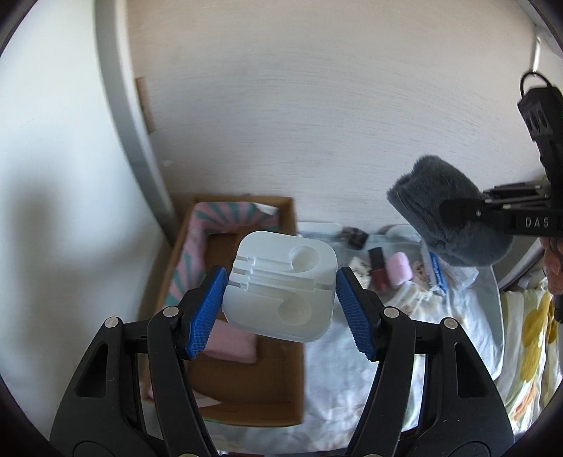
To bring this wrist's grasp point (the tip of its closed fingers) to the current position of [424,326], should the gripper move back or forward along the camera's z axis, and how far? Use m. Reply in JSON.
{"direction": "back", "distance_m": 0.063}

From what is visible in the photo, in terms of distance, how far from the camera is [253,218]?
0.375 metres

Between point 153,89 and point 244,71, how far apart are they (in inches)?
5.07

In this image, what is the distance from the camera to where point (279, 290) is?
0.111 metres

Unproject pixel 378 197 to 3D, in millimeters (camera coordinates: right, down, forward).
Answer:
(180, -49, 365)

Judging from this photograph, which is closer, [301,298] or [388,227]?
[301,298]

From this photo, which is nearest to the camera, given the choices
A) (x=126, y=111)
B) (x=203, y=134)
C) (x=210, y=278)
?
(x=210, y=278)

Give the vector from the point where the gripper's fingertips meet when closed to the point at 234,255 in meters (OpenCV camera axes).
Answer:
(-0.082, 0.023, 0.254)

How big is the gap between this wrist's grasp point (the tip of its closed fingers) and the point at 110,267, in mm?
224

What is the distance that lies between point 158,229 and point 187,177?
97mm

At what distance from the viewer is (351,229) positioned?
42.1 centimetres

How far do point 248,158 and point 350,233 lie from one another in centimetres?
24.8

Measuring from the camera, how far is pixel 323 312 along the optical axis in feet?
0.342

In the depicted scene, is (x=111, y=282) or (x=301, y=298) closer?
(x=301, y=298)

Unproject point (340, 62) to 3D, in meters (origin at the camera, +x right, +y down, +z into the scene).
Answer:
(0.071, -0.190, 0.195)

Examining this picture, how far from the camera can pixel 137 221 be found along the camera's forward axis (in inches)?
10.21

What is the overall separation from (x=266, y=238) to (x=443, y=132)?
32.4cm

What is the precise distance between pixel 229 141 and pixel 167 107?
10.6cm

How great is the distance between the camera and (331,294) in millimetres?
109

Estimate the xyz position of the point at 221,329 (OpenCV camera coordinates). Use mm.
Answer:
(-84, 152, 275)

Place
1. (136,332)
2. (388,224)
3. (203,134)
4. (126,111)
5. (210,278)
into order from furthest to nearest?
(388,224) → (203,134) → (126,111) → (210,278) → (136,332)

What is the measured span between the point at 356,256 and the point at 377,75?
1.033 feet

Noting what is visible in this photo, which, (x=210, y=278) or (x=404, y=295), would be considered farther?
(x=404, y=295)

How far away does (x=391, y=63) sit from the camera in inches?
7.38

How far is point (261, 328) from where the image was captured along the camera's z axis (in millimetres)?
103

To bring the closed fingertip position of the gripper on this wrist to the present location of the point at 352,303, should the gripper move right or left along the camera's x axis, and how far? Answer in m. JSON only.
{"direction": "right", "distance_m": 0.033}

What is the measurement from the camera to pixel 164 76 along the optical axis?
202 millimetres
